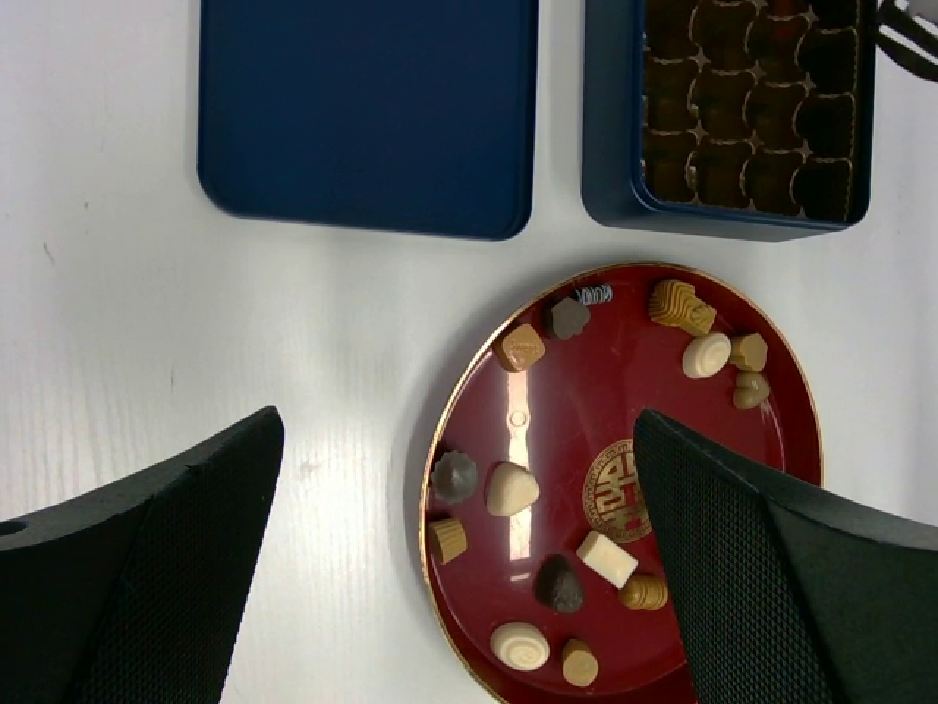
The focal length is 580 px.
(1) State whether the red plate near (559,418) lies to the right or left of the blue lid as seen in the image.
Solution: right
(2) If someone slid the blue lid over to the red plate near (559,418), would it travel up or down in the frame?
Solution: down
